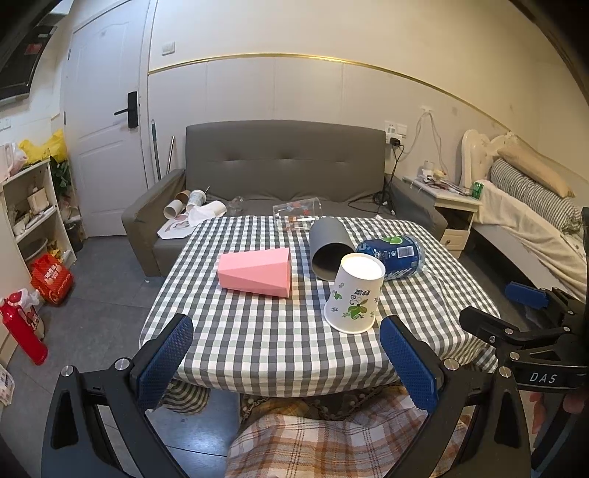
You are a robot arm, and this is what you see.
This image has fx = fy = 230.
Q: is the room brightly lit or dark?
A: brightly lit
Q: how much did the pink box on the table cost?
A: i can't tell its price from the photo.
Q: Which object has the greater depth, the grey sofa at (284, 166) or the blue bottle at (392, 254)? Answer in a sentence.
A: I'd go with the grey sofa.
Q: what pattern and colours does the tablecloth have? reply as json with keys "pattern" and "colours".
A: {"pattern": "checked", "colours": ["black", "white"]}
